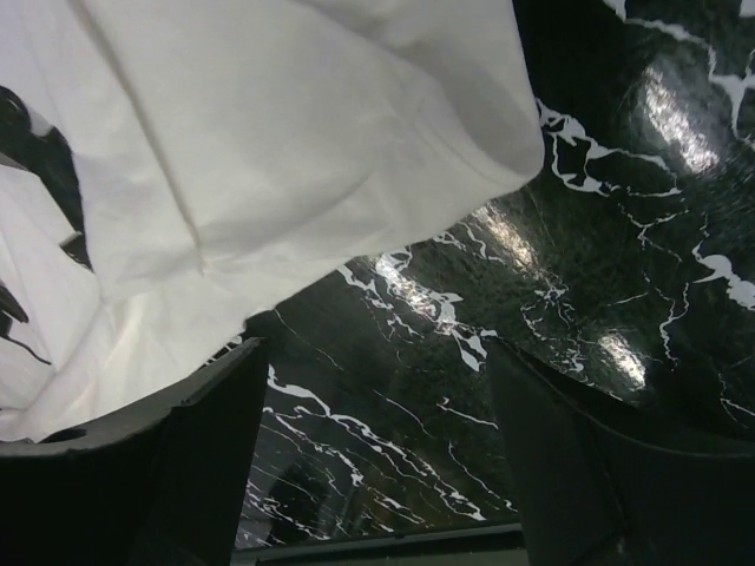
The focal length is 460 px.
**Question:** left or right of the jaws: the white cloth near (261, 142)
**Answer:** Hmm, left.

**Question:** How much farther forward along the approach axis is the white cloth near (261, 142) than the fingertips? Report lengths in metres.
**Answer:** It's 0.082 m.

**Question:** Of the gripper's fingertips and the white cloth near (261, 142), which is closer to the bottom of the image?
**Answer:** The gripper's fingertips are closer to the bottom edge than the white cloth near (261, 142).

